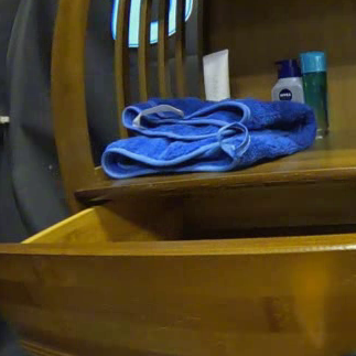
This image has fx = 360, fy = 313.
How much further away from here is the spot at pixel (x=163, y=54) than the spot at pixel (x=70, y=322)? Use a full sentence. From the viewpoint, the spot at pixel (x=163, y=54) is farther than the spot at pixel (x=70, y=322) by approximately 28.5 centimeters.
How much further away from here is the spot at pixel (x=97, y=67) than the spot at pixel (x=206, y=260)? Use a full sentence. From the viewpoint, the spot at pixel (x=97, y=67) is farther than the spot at pixel (x=206, y=260) by approximately 95.0 centimeters.
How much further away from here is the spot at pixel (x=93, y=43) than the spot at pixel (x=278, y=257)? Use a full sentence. From the viewpoint, the spot at pixel (x=93, y=43) is farther than the spot at pixel (x=278, y=257) by approximately 96.6 centimeters.
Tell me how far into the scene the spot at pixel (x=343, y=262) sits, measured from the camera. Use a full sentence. In camera coordinates, the spot at pixel (x=343, y=262) has a depth of 12.5 centimeters.
